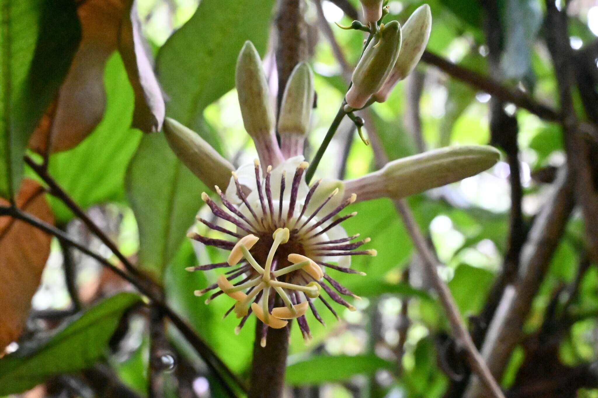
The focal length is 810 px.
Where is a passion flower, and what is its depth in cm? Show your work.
Location: (280, 244)
Edges: (264, 344), (280, 165)
Apparent span = sqrt((280 - 264)^2 + (344 - 165)^2) = 180 px
Physical span: about 4.2 cm
Depth = focal length * physical span / apparent span = 810 * 4.2 / 180 = 18.9 cm
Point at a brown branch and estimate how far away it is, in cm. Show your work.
Location: (433, 272)
Edges: (334, 39), (495, 395)
Apparent span = sqrt((495 - 334)^2 + (395 - 39)^2) = 391 px
Physical span: about 12.8 cm
Depth = focal length * physical span / apparent span = 810 * 12.8 / 391 = 26.5 cm
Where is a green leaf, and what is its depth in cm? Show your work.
Location: (100, 150)
Edges: (66, 221), (119, 55)
Apparent span = sqrt((119 - 66)^2 + (221 - 55)^2) = 174 px
Physical span: about 6.8 cm
Depth = focal length * physical span / apparent span = 810 * 6.8 / 174 = 31.7 cm
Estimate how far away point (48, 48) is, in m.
0.226
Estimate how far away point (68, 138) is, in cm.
26.7
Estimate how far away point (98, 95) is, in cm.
26.4
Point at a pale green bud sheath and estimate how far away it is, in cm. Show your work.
Location: (423, 171)
Edges: (345, 191), (499, 152)
Apparent span = sqrt((499 - 345)^2 + (191 - 152)^2) = 159 px
Physical span: about 3.8 cm
Depth = focal length * physical span / apparent span = 810 * 3.8 / 159 = 19.4 cm
